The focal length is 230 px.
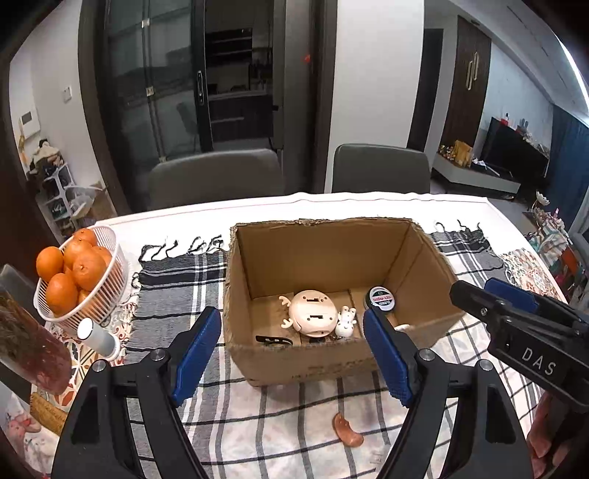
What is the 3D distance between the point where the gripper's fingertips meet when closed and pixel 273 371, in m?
0.110

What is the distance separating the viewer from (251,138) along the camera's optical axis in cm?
292.9

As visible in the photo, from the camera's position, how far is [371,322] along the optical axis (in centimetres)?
10.4

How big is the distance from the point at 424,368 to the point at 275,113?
1597 millimetres

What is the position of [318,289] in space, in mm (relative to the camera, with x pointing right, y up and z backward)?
(42, -61, -348)

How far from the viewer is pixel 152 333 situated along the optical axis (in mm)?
295

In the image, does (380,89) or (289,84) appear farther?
(289,84)

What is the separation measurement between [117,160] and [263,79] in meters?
2.438

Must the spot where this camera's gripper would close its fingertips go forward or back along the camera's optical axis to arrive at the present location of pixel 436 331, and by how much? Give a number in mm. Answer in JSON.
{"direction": "forward", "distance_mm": 50}

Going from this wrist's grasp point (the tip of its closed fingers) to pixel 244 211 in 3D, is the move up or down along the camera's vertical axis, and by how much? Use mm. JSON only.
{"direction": "up", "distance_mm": 128}

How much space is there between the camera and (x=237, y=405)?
234 mm

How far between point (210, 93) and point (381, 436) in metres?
3.674

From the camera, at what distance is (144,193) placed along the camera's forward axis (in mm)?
1407

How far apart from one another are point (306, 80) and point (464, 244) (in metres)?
1.335

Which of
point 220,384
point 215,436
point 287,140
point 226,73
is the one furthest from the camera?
point 226,73

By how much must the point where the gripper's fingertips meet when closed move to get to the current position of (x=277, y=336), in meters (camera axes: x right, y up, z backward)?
(-0.021, -0.085, -0.169)

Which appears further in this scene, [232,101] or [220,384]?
[232,101]

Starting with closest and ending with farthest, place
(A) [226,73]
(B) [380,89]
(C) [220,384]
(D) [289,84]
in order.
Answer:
1. (C) [220,384]
2. (B) [380,89]
3. (D) [289,84]
4. (A) [226,73]

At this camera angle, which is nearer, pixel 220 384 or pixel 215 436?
pixel 215 436

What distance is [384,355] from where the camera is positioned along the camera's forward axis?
0.086 m

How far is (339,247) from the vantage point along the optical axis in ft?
0.944

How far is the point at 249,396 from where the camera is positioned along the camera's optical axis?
24.5 cm

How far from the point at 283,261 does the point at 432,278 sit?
0.192 metres

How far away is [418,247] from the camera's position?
260mm

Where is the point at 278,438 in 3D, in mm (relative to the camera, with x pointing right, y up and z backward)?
(-17, -228, -205)

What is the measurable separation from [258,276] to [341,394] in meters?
0.199

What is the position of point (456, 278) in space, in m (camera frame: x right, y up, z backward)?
(0.175, -0.030, -0.193)
